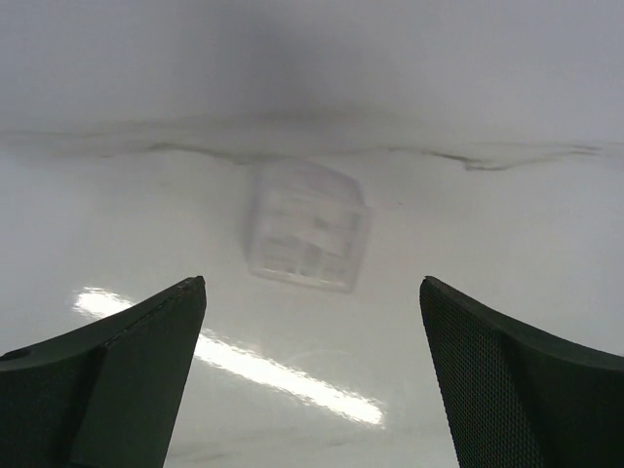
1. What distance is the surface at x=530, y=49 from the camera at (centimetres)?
22 cm
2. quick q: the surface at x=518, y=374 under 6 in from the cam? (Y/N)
Y
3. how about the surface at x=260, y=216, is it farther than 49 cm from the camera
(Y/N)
N
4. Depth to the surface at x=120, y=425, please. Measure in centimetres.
8 cm
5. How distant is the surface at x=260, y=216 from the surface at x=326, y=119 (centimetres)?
6 cm
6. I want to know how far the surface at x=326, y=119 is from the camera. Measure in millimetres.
207 mm
